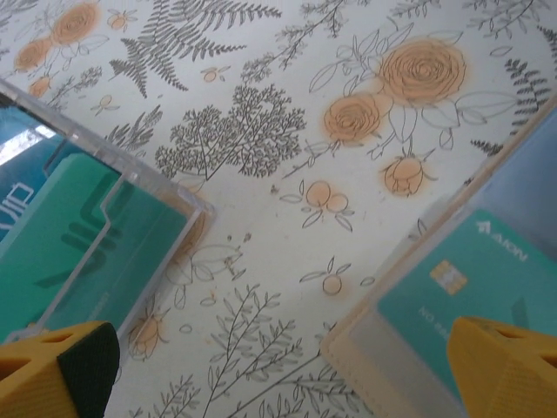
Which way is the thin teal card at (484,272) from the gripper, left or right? Right.
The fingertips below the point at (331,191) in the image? Yes.
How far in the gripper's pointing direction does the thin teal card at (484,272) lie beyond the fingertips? ~3 cm.
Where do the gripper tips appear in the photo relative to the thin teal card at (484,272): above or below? Below.
